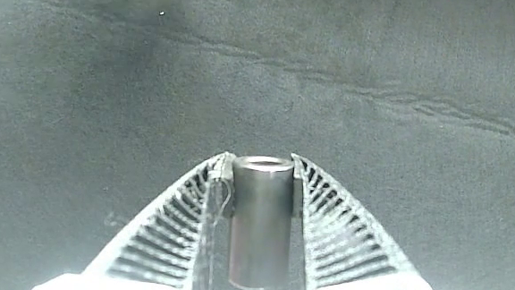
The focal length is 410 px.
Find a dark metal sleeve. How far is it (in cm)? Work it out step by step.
Location: (259, 230)
Edge pixels: (231, 222), (290, 224)
Span in pixels = √((290 − 231)² + (224 − 222)²) = 59 px
Real span ≈ 2.0 cm
Depth = focal length × real span ÷ span in pixels = 410 × 2.0 ÷ 59 = 13.9 cm
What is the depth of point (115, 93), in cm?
32.2
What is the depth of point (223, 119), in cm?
33.0
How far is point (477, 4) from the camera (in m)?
0.395
